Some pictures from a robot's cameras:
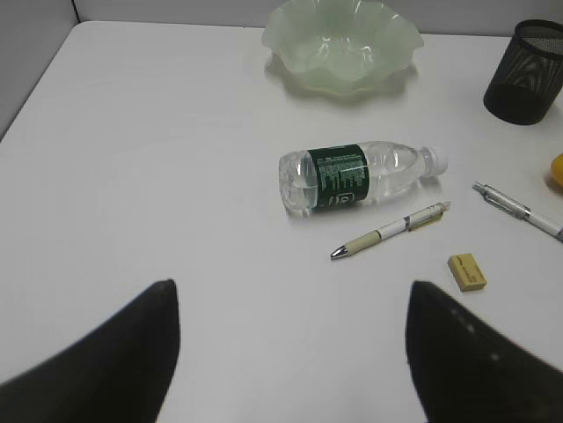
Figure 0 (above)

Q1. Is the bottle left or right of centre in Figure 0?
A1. right

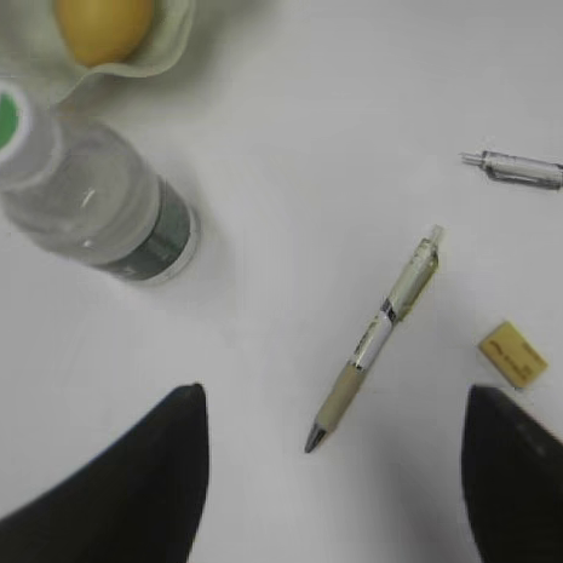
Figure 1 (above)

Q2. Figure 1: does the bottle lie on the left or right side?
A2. left

